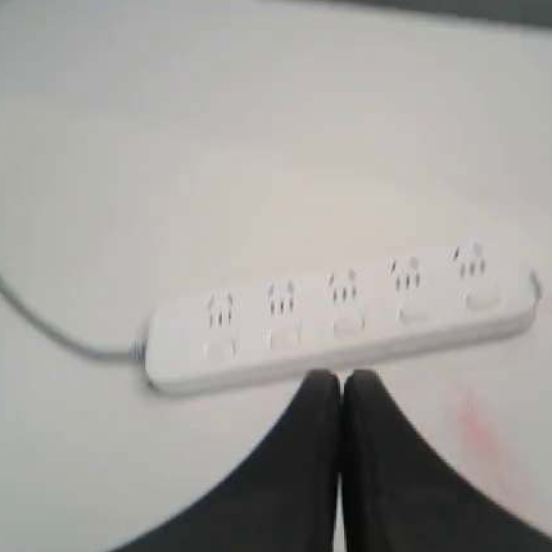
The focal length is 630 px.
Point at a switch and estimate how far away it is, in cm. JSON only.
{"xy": [347, 324], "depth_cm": 39.5}
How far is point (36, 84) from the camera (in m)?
0.673
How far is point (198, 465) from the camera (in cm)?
38.5
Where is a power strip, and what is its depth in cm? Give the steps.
Pixel: (426, 298)
Edges: (145, 353), (536, 278)
Span in pixels = √((536 - 145)² + (353 - 278)²) = 398 px
Physical span ≈ 25.2 cm
Distance from the camera = focal length · physical span / span in pixels = 630 · 25.2 / 398 = 39.9 cm
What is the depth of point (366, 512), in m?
0.069
